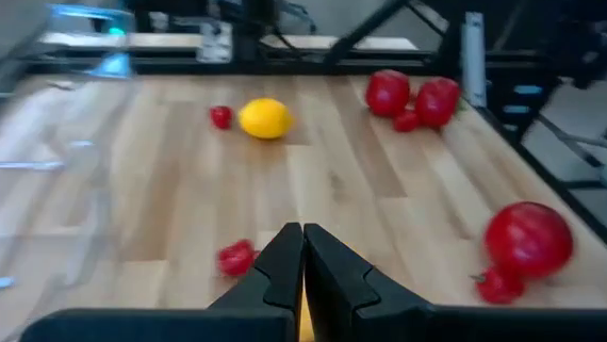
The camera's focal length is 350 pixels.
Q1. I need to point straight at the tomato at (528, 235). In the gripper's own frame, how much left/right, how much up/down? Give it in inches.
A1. 8.1 inches to the right, 3.5 inches down

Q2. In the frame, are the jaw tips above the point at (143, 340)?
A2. yes

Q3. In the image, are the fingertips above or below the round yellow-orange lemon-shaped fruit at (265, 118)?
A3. below

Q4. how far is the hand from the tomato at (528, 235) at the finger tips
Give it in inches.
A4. 10.9 inches

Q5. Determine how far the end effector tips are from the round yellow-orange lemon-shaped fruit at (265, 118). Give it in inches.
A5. 13.3 inches

